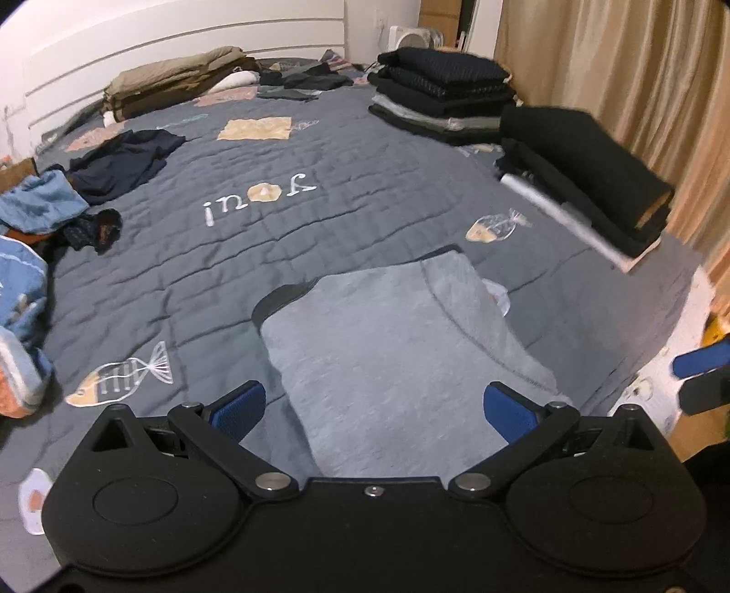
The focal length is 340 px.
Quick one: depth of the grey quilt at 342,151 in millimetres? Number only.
681

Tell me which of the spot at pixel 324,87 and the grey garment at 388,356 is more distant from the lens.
spot at pixel 324,87

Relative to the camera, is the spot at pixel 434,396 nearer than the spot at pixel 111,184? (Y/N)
Y

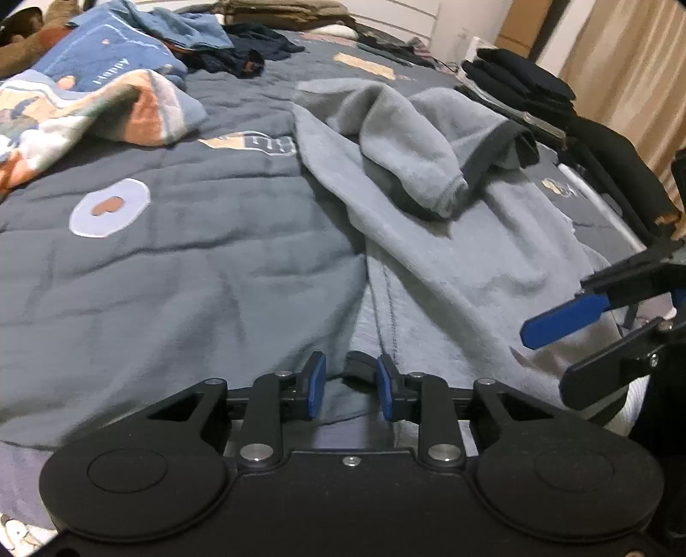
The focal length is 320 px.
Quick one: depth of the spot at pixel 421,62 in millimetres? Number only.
1193

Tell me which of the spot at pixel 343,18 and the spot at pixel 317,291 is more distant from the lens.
spot at pixel 343,18

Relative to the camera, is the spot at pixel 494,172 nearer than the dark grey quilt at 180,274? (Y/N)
N

